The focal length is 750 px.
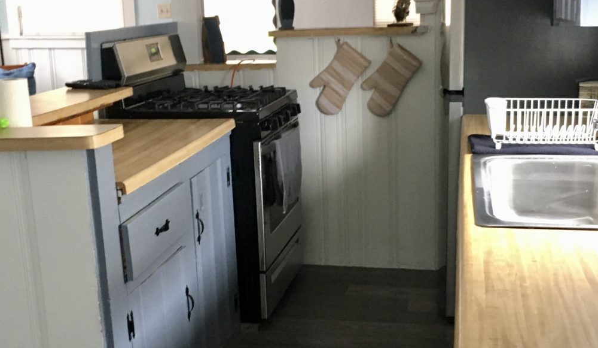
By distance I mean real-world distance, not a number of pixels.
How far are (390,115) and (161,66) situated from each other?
3.96 feet

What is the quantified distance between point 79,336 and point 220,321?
3.41 feet

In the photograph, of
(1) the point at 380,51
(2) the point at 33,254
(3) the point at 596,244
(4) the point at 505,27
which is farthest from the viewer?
(1) the point at 380,51

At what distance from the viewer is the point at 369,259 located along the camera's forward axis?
4136 millimetres

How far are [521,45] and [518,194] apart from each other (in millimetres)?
1165

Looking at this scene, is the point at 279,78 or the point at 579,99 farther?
the point at 279,78

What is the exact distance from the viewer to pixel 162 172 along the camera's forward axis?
2362mm

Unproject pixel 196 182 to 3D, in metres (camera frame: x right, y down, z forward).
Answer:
(-0.38, 0.03, 2.76)

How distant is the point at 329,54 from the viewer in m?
3.93

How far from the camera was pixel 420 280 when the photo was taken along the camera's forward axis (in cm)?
393

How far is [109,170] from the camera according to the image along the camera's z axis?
2021 mm

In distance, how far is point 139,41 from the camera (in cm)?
341

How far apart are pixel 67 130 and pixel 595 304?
1371 mm

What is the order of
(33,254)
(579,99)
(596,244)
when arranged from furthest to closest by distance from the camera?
1. (579,99)
2. (33,254)
3. (596,244)

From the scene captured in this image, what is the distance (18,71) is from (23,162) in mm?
3679

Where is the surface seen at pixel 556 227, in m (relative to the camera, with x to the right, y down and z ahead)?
(0.59, 0.12, 1.70)

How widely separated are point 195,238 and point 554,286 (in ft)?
5.35

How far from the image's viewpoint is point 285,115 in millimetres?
3565

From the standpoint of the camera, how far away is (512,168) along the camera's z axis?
235cm

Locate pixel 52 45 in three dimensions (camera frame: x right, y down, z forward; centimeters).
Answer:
(-197, -103, 603)

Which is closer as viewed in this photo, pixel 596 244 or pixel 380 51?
pixel 596 244

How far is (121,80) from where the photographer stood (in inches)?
126

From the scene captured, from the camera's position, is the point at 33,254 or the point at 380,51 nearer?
the point at 33,254
